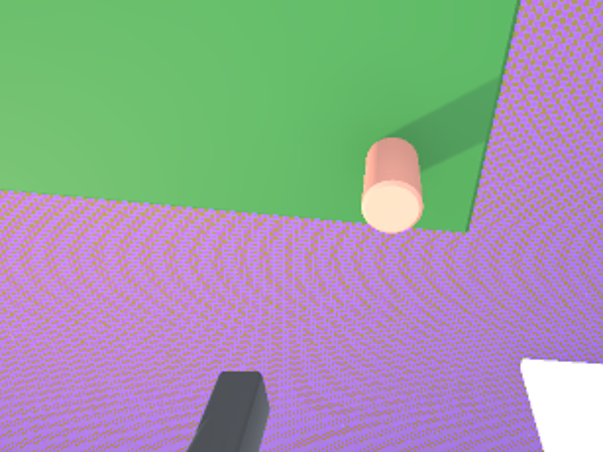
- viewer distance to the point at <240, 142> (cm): 18.8
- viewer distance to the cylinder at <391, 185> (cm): 14.6
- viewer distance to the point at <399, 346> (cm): 131.3
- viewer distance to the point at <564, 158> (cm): 93.4
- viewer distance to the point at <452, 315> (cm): 122.4
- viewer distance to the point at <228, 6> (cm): 16.1
